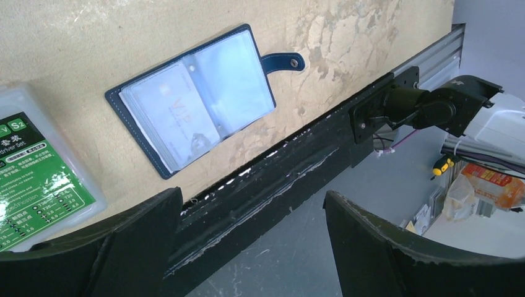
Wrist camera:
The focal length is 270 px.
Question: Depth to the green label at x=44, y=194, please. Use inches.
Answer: About 7.4 in from the camera.

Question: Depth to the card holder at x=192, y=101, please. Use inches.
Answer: About 10.4 in from the camera.

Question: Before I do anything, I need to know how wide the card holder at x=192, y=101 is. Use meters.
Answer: About 0.099 m across.

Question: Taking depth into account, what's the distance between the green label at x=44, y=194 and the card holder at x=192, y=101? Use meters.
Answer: Estimated: 0.139 m.

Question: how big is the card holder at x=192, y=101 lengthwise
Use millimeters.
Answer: That's around 151 mm.

